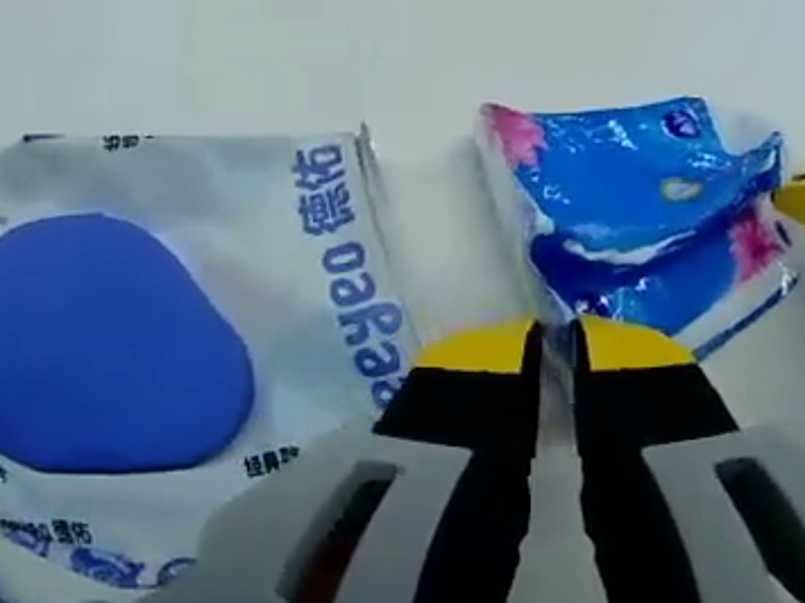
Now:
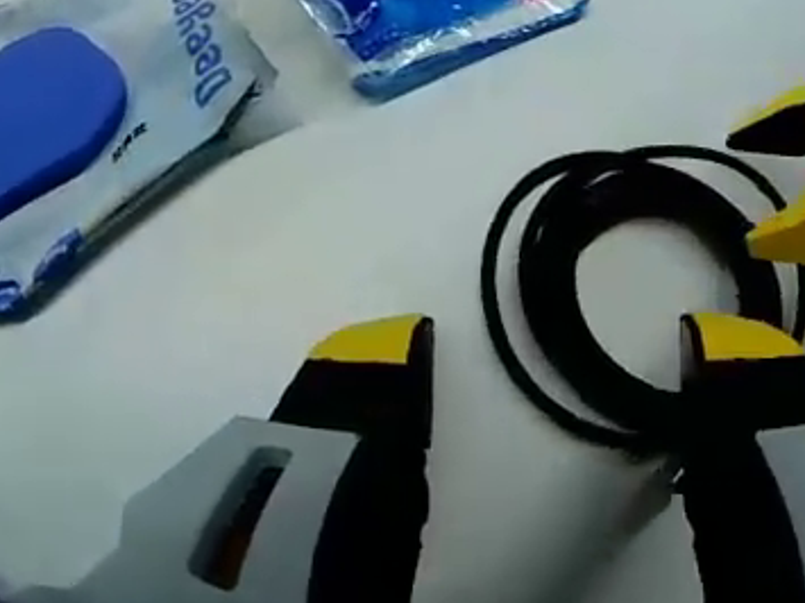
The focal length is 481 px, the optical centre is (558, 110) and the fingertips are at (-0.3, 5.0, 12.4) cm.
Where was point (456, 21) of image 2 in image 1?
[684, 320]
